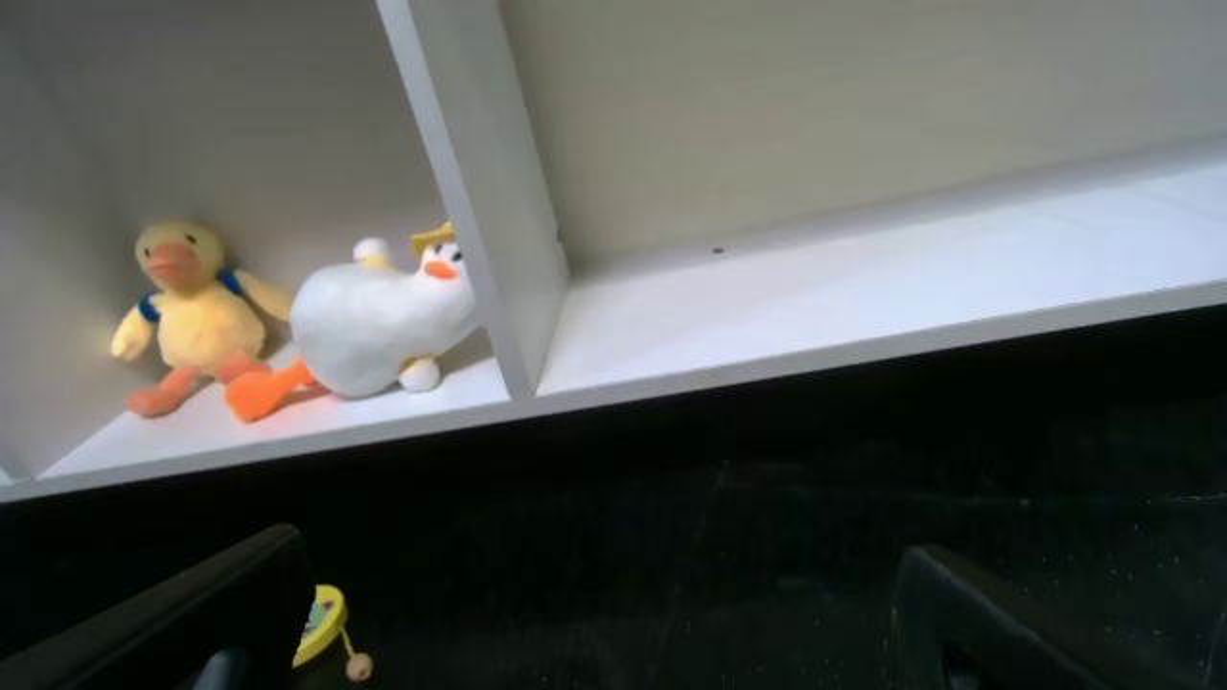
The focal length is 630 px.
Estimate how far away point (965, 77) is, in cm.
42.9
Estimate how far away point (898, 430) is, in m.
0.367
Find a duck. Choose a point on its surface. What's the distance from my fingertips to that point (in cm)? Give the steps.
Where the fingertips would meet: pixel (612, 543), depth ≈ 9.9 cm
Duck: pixel (198, 315), depth ≈ 41.9 cm
Ahead = object depth - fingertip depth = 41.9 - 9.9 = 32.0 cm
Right of the fingertips ≈ -27.7 cm
Down from the fingertips ≈ -5.5 cm
Straight-line distance = sqrt(ahead^2 + right^2 + down^2) = sqrt(32.0^2 + (-27.7)^2 + (-5.5)^2) = 42.7 cm
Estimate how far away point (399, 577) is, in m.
0.355
